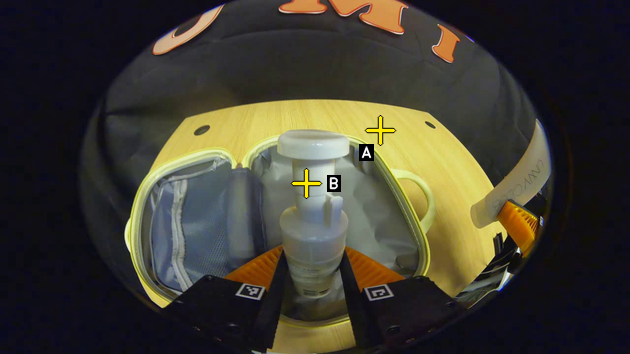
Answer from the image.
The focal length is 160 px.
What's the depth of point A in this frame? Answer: It's roughly 43.6 cm from the lens.
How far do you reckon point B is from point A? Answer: It's about 44.8 cm.
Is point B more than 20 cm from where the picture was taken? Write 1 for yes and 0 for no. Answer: 0
